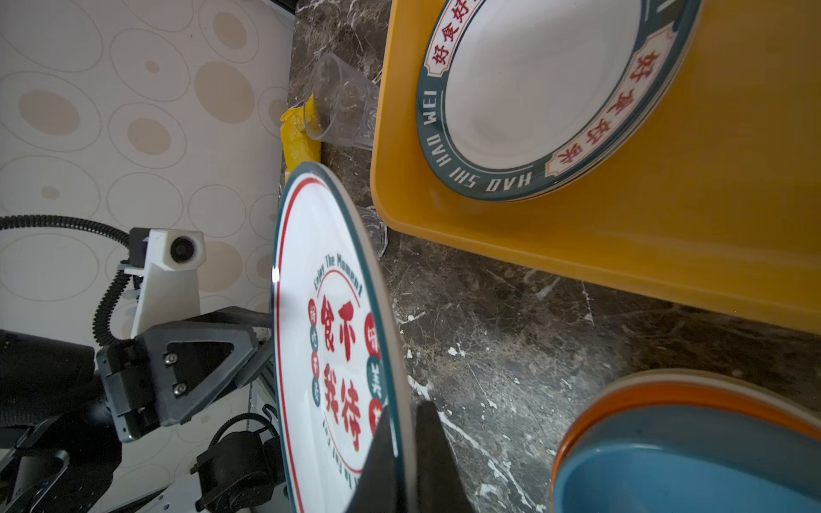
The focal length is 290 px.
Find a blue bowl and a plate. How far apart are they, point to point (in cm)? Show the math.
Blue bowl: at (748, 476), depth ≈ 7.8 cm
Plate: at (545, 79), depth ≈ 21.2 cm
Offset in the image plane ≈ 17.8 cm
Depth offset = 21.2 - 7.8 = 13.4 cm
Straight-line distance = √(offset in the image plane² + depth offset²) = √(17.8² + 13.4²) = 22.3 cm
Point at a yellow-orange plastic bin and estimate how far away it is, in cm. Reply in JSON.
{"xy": [691, 223], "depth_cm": 16.8}
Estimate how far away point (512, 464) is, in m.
0.244
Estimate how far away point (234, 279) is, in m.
0.648
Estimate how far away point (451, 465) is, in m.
0.068
